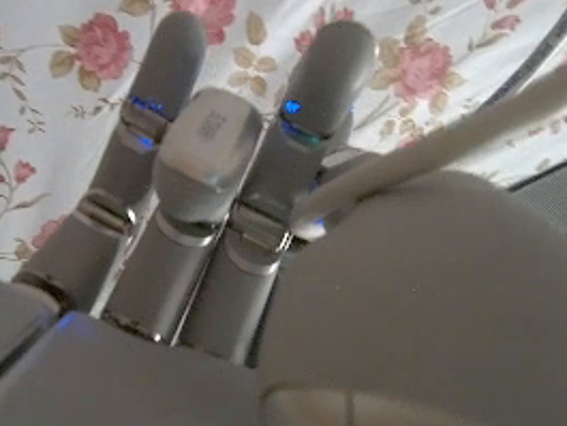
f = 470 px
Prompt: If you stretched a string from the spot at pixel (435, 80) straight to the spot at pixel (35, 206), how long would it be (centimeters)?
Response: 40.7

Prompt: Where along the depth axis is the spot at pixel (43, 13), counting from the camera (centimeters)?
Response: 35.2

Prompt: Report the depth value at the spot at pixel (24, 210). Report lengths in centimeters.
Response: 44.9

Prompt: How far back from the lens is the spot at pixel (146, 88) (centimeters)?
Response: 11.9

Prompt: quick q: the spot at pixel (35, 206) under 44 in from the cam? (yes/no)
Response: Yes

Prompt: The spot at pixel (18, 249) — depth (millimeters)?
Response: 476

